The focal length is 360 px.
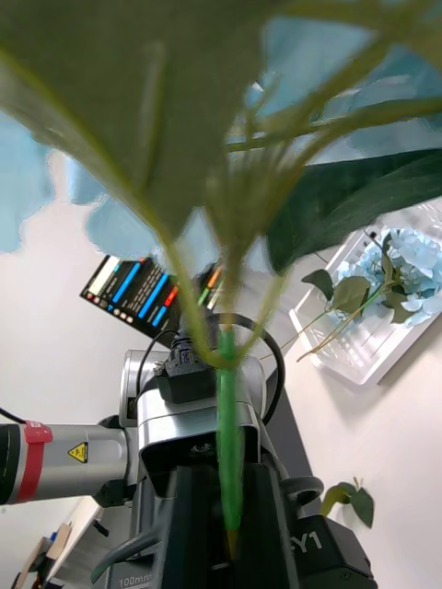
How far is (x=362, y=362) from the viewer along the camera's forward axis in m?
0.714

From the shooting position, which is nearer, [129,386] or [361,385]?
[129,386]

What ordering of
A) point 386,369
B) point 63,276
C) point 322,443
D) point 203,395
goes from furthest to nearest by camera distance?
point 63,276, point 322,443, point 386,369, point 203,395

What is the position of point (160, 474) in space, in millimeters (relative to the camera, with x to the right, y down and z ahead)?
(-20, 63, 127)

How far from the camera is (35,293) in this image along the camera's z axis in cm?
234.2

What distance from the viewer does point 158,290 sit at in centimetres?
192.2

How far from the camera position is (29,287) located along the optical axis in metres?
2.329

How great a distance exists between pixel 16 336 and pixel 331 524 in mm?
2654

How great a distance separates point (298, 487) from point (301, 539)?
2.1 centimetres

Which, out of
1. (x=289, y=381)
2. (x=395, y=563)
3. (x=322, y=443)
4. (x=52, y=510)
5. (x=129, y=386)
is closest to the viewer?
(x=129, y=386)

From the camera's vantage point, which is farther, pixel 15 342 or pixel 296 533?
pixel 15 342

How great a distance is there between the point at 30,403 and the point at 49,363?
13.13 inches

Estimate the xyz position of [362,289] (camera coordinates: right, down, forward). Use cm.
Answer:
(28.0, -1.2, 69.3)

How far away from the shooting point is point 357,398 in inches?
27.17

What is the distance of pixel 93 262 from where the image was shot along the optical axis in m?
2.324

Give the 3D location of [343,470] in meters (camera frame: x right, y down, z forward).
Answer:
(0.221, 0.305, 0.626)

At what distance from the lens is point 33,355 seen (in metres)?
2.453

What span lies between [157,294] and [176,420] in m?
1.829

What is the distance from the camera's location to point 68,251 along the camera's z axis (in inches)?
90.33

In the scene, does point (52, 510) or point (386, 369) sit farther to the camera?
point (52, 510)

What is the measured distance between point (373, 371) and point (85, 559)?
12.740 ft

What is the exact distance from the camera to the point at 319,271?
0.815 m

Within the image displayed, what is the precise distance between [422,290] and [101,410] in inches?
97.26
